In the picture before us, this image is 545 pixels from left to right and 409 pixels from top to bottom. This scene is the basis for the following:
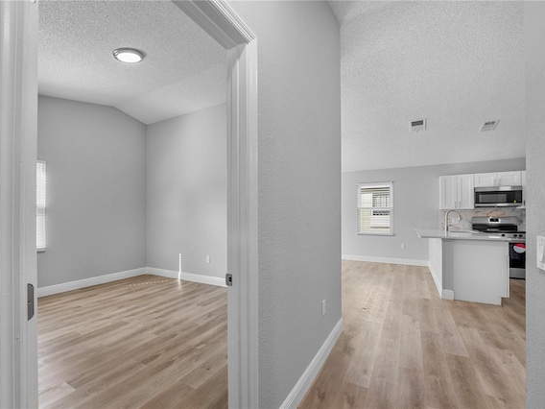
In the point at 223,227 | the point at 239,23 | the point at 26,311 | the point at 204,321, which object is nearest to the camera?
the point at 26,311

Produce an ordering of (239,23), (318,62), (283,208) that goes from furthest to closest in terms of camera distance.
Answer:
(318,62)
(283,208)
(239,23)

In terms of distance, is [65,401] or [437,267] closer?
[65,401]

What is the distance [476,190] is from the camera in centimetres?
591

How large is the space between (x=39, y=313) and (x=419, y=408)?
13.3ft

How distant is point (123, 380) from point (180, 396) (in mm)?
495

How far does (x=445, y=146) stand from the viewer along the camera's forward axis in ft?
17.7

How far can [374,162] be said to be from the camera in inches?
262

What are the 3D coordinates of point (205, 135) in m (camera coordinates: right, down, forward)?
(-1.10, -1.13, 4.70)

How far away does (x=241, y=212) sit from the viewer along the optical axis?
1.33 m

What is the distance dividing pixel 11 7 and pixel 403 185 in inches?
291

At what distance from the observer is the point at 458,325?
3010mm

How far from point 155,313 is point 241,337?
2489 millimetres

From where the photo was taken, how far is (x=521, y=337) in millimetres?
2730

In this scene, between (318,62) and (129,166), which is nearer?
(318,62)

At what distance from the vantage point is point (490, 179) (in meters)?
5.83

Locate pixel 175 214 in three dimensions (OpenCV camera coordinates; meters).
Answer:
(-1.72, 0.18, 5.05)

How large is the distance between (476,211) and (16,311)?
7.56 m

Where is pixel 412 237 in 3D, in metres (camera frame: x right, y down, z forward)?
(3.29, 0.78, 6.79)

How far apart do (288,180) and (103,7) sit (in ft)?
7.51

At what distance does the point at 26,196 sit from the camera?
1.83ft

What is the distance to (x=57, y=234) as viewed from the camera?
420 cm

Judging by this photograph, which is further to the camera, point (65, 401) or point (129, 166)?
point (129, 166)
